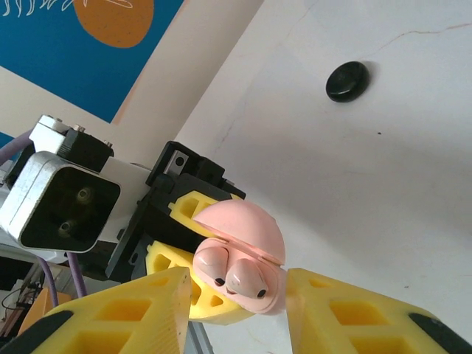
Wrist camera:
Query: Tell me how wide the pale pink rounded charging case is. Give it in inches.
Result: Approximately 1.5 inches.
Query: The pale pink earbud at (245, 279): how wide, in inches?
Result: Approximately 0.6 inches.
